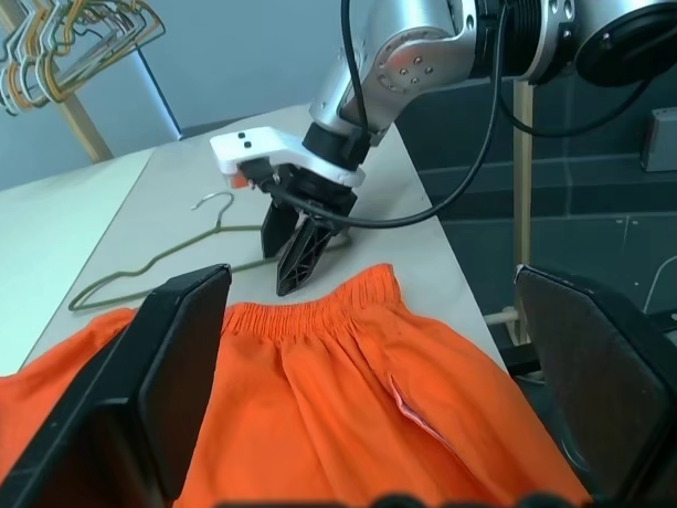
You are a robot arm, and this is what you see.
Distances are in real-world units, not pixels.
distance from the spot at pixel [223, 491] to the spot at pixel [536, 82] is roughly 32.1 cm
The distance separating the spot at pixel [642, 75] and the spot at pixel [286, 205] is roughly 25.9 cm.
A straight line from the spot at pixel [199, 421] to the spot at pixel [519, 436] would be 16.2 cm long.
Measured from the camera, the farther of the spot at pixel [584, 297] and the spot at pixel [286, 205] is the spot at pixel [286, 205].
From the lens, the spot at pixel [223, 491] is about 22.3 cm away.
